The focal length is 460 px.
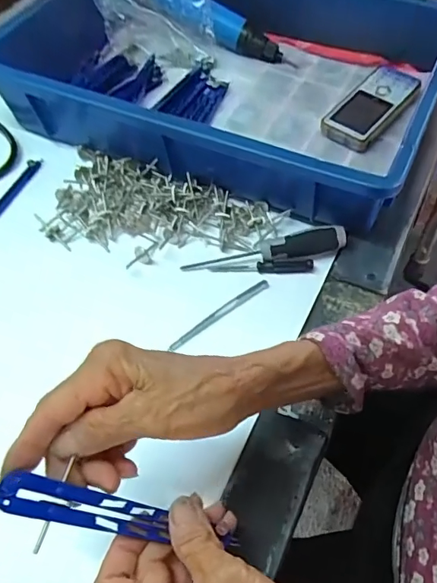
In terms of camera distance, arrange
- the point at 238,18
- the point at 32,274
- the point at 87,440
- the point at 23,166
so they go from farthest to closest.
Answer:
the point at 238,18 > the point at 23,166 > the point at 32,274 > the point at 87,440

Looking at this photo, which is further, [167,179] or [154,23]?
[154,23]

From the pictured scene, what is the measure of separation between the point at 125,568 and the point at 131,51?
23.04 inches

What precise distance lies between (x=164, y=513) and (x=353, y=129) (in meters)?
0.41

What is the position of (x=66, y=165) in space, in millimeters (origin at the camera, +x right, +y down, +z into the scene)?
(-151, -125, 527)

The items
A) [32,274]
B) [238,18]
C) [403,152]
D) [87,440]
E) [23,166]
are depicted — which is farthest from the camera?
[238,18]

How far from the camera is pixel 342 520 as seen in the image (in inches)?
33.88

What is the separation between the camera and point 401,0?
0.52m

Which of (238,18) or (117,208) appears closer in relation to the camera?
(117,208)

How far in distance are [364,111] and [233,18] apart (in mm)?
210

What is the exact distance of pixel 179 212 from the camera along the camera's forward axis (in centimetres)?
45.8

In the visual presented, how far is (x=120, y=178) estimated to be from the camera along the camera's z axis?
1.632 ft

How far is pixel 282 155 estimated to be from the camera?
393 millimetres

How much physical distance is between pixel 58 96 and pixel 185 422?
37.3 centimetres

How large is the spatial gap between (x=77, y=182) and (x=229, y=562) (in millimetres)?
405

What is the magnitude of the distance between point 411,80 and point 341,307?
30.1cm

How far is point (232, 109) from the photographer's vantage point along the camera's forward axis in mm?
554

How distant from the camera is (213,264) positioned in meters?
0.42

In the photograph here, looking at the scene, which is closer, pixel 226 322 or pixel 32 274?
pixel 226 322

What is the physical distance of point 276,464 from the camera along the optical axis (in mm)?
304

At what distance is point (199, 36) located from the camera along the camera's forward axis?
0.60 meters

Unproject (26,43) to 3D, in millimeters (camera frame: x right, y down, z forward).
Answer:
(-206, -270, 596)

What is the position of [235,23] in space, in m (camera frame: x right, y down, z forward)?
(0.028, -0.315, 0.603)
